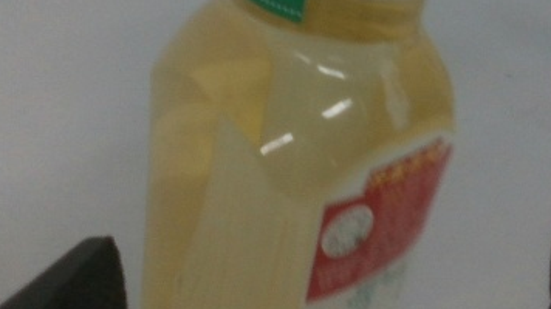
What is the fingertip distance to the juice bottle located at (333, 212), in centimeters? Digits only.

2.0

